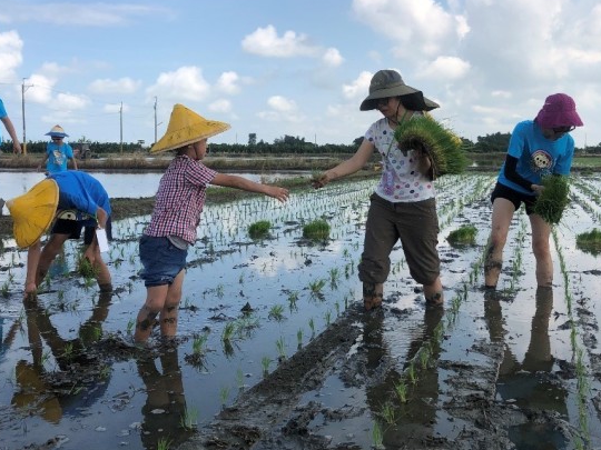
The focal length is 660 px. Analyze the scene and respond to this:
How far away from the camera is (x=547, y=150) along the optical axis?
472 centimetres

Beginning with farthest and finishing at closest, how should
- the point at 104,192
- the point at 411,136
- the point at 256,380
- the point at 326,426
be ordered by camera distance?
the point at 104,192 > the point at 411,136 > the point at 256,380 > the point at 326,426

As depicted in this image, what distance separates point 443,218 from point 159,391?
7783 millimetres

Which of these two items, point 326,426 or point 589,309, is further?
point 589,309

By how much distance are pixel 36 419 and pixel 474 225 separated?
7.52 meters

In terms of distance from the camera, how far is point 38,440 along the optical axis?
266 cm

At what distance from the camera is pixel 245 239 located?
8.18 metres

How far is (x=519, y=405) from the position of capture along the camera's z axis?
2.88m

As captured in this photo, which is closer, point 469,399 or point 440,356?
point 469,399

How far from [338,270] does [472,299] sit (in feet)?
5.03

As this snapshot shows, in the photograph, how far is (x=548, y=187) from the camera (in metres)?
4.58

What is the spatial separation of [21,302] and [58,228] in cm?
58

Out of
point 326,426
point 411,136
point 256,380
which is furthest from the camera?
point 411,136

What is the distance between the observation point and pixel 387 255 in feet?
14.9

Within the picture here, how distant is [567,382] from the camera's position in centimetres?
312

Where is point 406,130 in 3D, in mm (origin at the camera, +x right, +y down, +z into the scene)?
(664, -591, 4064)

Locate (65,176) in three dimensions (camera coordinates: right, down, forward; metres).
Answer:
(-1.66, -0.35, 4.81)

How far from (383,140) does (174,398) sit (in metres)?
2.22

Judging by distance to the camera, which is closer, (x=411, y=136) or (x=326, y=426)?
(x=326, y=426)

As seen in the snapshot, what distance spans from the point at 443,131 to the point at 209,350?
1.95m

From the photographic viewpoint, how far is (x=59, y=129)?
25.7ft

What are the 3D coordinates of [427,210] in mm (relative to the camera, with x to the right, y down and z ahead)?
(861, -98, 4411)

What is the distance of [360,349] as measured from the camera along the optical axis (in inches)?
148
